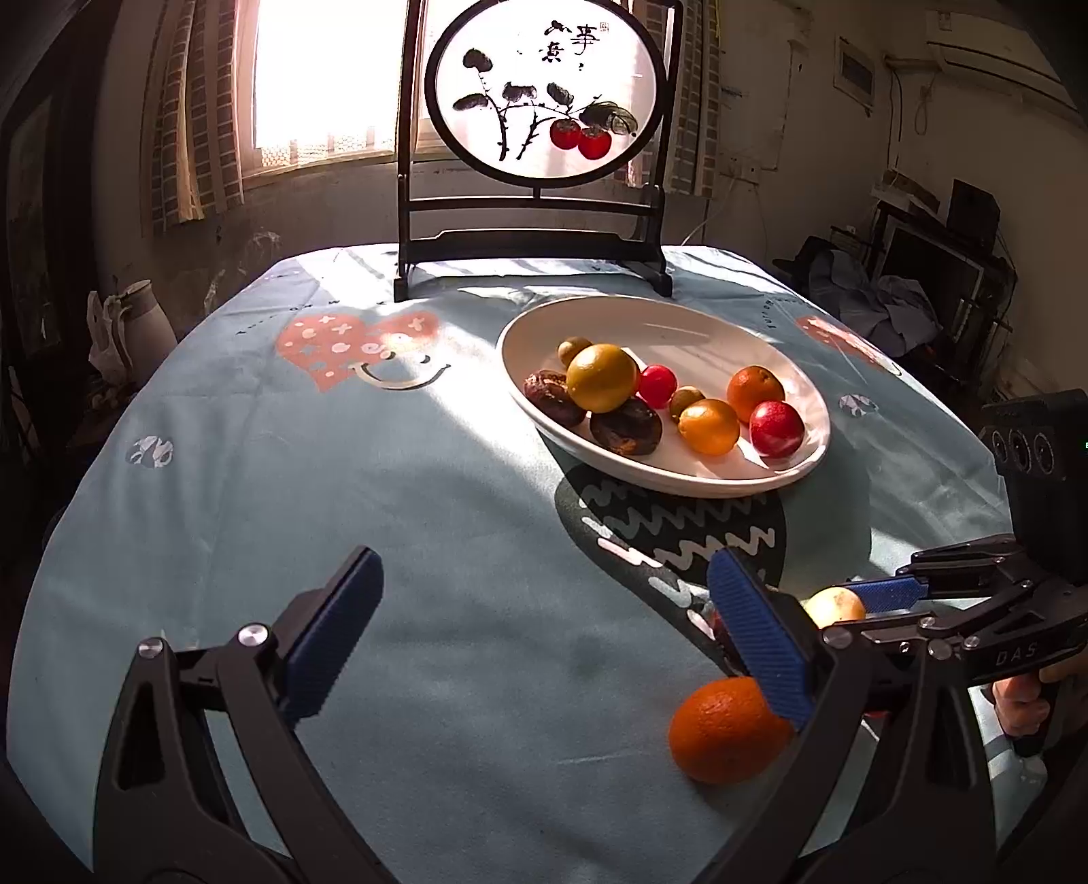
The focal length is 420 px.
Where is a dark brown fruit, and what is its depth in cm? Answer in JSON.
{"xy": [545, 388], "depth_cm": 25.1}
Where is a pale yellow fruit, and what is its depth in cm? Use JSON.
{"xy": [833, 606], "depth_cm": 14.6}
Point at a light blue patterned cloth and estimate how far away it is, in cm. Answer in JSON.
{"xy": [489, 735], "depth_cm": 12.8}
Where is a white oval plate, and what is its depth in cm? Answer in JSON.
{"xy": [704, 348], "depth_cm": 38.1}
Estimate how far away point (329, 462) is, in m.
0.229
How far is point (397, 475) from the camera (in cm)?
23.0
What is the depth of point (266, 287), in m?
0.464
